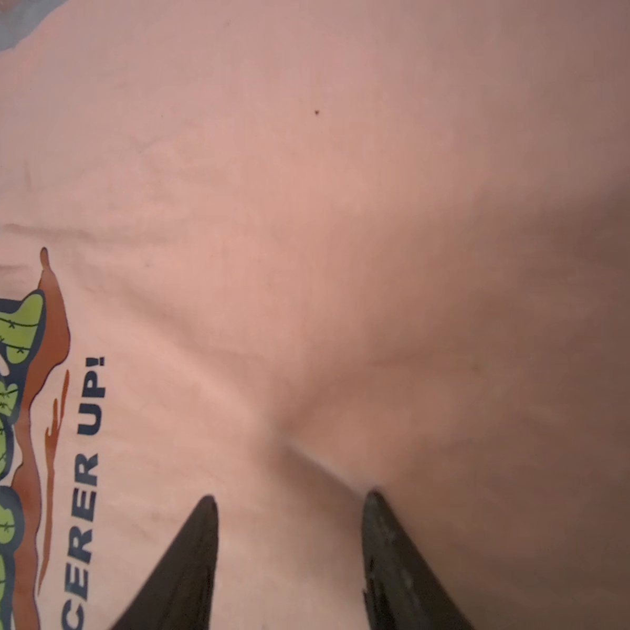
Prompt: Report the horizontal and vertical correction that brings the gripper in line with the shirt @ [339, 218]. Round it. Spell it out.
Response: Right by two centimetres, up by six centimetres

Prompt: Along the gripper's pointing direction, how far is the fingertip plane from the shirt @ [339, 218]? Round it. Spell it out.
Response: Five centimetres

